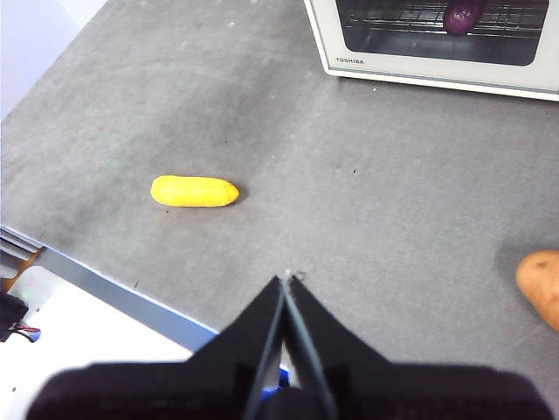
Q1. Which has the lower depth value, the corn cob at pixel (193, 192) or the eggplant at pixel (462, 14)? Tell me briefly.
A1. Pretty sure it's the eggplant.

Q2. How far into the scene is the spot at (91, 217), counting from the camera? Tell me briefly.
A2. Roughly 0.61 metres.

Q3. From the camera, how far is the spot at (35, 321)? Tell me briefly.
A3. Close to 0.54 metres.

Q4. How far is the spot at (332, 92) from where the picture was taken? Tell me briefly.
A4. That's 0.59 metres.

